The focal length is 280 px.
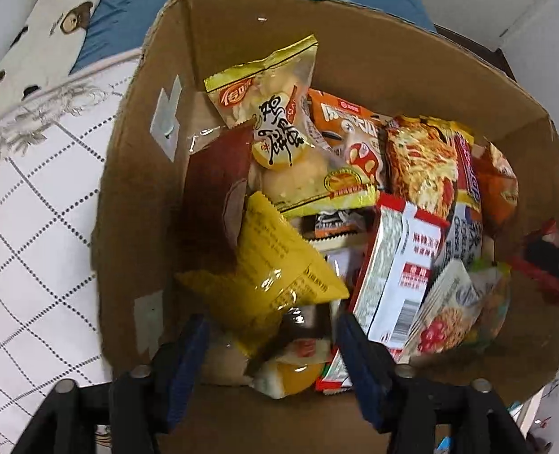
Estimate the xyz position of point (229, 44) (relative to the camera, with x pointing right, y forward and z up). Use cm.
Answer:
(-3.2, 15.5, 12.5)

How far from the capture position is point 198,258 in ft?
0.569

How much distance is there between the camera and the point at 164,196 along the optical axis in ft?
0.528

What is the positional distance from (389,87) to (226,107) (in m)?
0.129

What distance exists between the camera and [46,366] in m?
0.161

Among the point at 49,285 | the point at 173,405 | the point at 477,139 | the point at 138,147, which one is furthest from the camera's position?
the point at 477,139

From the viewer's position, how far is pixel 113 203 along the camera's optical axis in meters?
0.099

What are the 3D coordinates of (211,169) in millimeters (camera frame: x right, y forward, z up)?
(-43, 170, 37)

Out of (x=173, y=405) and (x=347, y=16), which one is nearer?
(x=173, y=405)

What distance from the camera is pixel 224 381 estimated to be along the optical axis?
0.185m

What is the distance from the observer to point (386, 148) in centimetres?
21.1

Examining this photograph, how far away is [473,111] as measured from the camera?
0.194 m

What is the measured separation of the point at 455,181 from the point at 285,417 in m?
0.224

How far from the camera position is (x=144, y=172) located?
0.128 m

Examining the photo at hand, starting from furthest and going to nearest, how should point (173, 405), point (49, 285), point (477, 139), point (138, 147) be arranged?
1. point (477, 139)
2. point (49, 285)
3. point (138, 147)
4. point (173, 405)

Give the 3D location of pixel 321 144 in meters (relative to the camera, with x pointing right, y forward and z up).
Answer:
(0.027, 0.169, 0.053)

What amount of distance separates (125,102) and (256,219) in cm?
10.0

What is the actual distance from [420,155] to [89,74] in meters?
0.378

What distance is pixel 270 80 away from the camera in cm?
16.4

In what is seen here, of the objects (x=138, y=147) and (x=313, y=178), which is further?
(x=313, y=178)

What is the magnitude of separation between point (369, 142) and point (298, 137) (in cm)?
8.4

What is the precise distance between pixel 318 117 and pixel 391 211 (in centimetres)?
8.7
